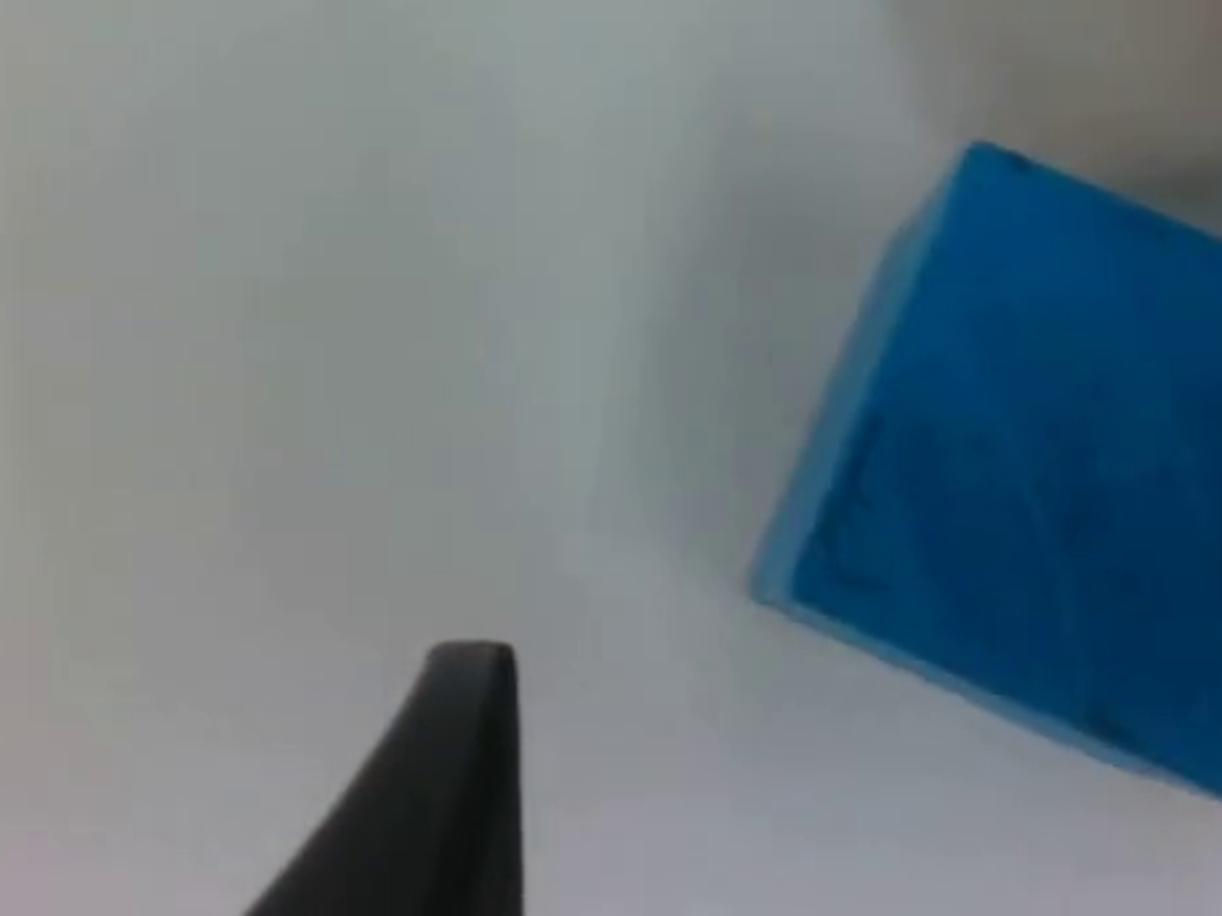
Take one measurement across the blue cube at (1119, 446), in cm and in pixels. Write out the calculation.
True size ≈ 5.0 cm
Edge pixels: (1008, 715), (1208, 235)
Size in pixels = √((1208 − 1008)² + (715 − 235)²) = 520 px
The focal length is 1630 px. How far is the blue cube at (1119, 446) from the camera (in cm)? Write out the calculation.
Depth = focal length × true size ÷ size in pixels = 1630 × 5.0 ÷ 520 = 15.7 cm
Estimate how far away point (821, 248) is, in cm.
21.0
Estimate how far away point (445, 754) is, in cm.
9.6
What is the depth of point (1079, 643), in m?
0.152
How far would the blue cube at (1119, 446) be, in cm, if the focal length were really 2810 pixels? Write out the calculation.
Depth = focal length × true size ÷ size in pixels = 2810 × 5.0 ÷ 520 = 27.0 cm
